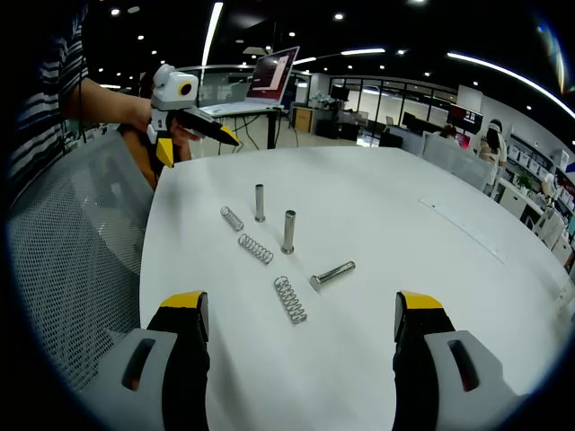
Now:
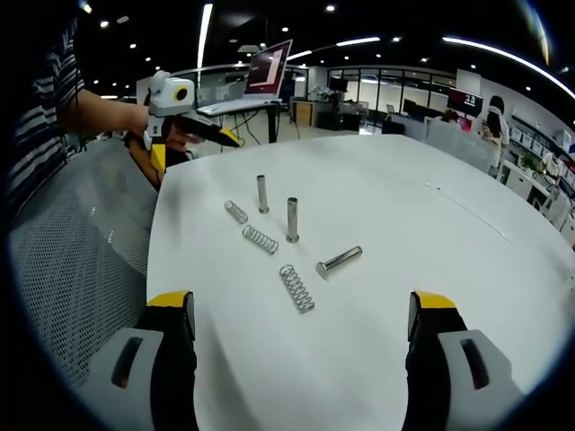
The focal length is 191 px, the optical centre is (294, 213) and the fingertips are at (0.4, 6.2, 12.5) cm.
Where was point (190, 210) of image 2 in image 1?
[185, 213]
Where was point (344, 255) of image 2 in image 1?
[337, 270]
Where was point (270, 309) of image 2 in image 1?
[264, 319]
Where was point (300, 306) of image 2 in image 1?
[293, 317]
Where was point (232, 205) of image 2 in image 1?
[228, 211]
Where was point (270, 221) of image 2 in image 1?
[266, 230]
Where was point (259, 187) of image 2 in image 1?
[257, 196]
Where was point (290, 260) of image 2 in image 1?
[285, 272]
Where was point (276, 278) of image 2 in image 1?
[270, 289]
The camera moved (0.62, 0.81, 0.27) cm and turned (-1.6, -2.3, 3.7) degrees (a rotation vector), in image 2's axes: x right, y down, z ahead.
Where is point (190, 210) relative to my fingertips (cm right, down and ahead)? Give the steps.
In image 1: (185, 213)
Lens distortion: too large to triangulate
Depth ~ 29.8 cm
Right of the camera ~ -18.2 cm
Down from the camera ~ -0.6 cm
Offset = (right, down, depth) - fingertips = (-18.2, -0.6, 29.8) - (0.4, 6.2, 12.5) = (-18.6, -6.8, 17.3) cm
Is that point where the fingertips would close? no
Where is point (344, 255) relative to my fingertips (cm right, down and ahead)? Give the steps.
In image 1: (337, 270)
Lens distortion: small
With the camera's turn undone = (337, 270) rotated by (1.6, 2.3, -3.7) degrees = (348, 262)
Parallax in y = 262 - 255 = 7 px, too small to triangulate
Depth ~ 20.9 cm
Right of the camera ~ 5.7 cm
Down from the camera ~ 4.8 cm
Offset = (right, down, depth) - fingertips = (5.7, 4.8, 20.9) - (0.4, 6.2, 12.5) = (5.3, -1.4, 8.4) cm
Is that point where the fingertips would close? no
